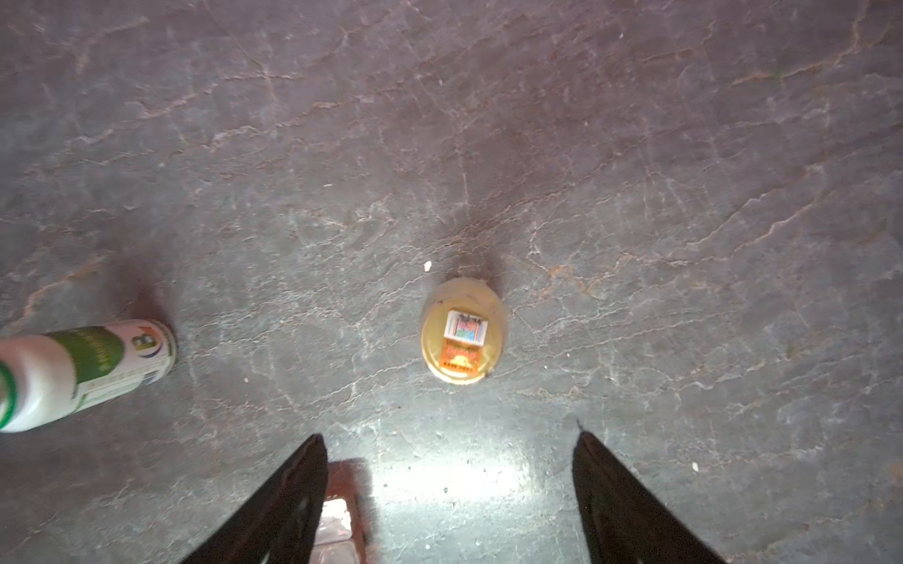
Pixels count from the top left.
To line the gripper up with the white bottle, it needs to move 22.3 centimetres left.
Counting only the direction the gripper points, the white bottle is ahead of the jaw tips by 9.1 centimetres.
